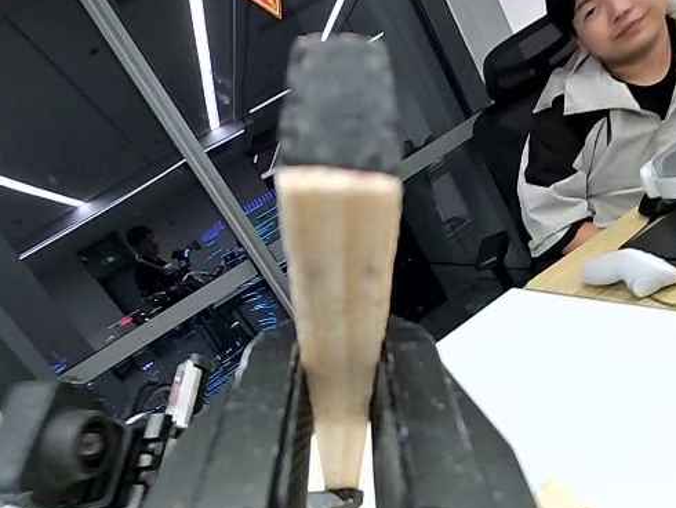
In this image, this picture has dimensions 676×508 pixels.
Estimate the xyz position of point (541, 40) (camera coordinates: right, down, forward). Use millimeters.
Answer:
(562, -584, 1224)

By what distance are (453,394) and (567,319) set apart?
53.4 centimetres

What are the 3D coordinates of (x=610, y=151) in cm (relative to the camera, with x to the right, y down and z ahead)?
(55.3, -20.6, 87.5)

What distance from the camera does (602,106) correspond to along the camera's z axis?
86.8cm

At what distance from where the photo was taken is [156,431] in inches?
7.98

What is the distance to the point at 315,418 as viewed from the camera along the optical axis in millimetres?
84

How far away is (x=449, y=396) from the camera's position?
65 mm

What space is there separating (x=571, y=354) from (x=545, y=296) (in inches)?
6.24

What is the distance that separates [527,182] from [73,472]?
3.246 feet

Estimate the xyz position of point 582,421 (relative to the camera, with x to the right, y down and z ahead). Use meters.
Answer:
(0.224, 0.153, 0.368)

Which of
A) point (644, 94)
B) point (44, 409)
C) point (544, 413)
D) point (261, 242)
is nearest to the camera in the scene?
point (44, 409)

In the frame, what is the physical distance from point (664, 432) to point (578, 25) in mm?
830

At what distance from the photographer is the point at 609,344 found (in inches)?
17.36

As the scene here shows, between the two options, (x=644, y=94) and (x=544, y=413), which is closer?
(x=544, y=413)

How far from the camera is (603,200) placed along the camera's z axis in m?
0.901

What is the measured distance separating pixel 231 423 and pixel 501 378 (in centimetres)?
49.1

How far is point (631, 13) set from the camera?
808 mm

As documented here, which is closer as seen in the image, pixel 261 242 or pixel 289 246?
pixel 289 246

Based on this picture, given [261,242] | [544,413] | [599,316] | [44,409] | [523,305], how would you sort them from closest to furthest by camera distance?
1. [44,409]
2. [544,413]
3. [599,316]
4. [523,305]
5. [261,242]

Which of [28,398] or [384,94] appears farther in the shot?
[28,398]

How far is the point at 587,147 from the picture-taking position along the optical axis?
890 millimetres

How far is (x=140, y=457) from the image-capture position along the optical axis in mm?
192
